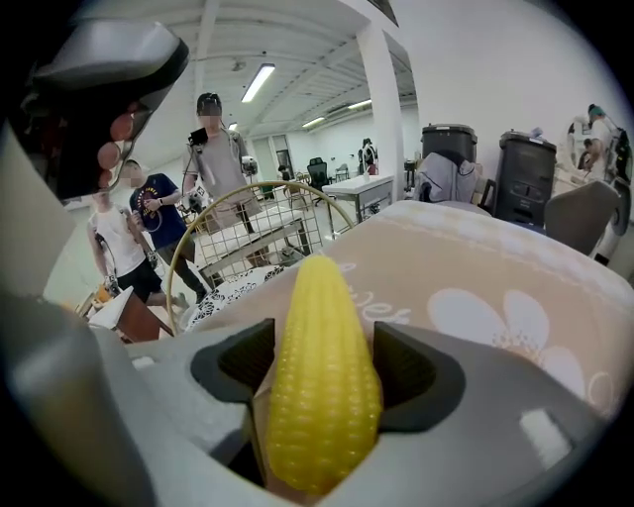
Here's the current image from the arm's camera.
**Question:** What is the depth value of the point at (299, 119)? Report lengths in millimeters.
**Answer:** 4231 mm

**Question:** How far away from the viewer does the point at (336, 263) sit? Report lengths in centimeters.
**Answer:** 17.5 cm

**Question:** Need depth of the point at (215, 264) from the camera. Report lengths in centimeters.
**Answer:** 67.7 cm

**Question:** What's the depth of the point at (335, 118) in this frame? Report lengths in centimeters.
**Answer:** 410.3 cm

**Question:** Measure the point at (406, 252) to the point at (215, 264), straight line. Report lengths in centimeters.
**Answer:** 83.3 cm

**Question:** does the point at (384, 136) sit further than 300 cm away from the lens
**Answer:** no

